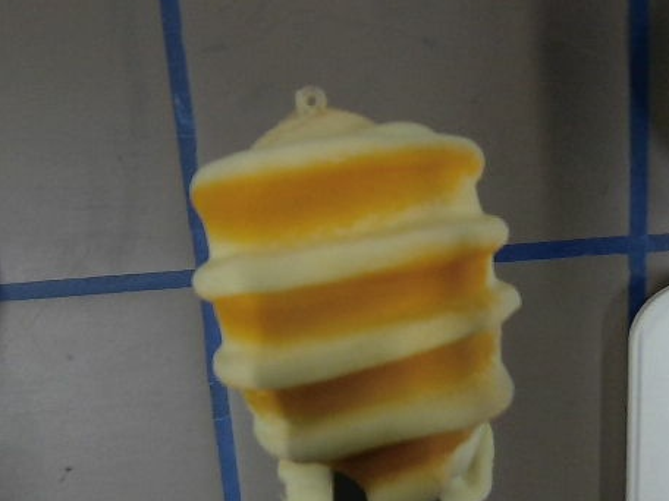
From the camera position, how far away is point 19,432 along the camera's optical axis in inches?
15.21

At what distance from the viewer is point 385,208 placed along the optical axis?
126 mm

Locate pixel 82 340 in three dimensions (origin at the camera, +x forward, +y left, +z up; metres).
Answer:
(0.376, 0.139, -0.050)

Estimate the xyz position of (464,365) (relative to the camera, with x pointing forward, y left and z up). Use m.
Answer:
(0.128, -0.024, -0.022)

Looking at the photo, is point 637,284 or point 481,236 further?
point 637,284

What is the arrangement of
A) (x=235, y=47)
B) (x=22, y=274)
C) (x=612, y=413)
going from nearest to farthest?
(x=235, y=47) → (x=22, y=274) → (x=612, y=413)

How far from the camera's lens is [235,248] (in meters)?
0.129

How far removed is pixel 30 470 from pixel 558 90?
362mm

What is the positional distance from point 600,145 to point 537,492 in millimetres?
206

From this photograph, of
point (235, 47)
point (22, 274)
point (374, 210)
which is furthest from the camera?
point (22, 274)

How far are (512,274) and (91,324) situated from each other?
0.233 meters

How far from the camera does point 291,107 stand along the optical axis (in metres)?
0.353

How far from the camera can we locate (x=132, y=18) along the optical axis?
0.339 m

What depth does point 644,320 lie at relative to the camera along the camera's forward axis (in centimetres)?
37.7

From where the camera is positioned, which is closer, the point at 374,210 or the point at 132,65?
the point at 374,210

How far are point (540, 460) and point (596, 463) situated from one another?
0.109ft

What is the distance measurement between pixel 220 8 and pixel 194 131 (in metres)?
0.062

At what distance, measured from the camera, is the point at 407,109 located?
35.3 centimetres

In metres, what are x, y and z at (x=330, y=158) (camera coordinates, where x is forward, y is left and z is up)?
(0.123, 0.001, 0.016)

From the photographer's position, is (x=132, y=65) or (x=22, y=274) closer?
(x=132, y=65)

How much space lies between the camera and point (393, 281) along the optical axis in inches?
4.83

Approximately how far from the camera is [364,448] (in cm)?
12.8

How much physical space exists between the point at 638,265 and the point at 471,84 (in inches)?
5.39
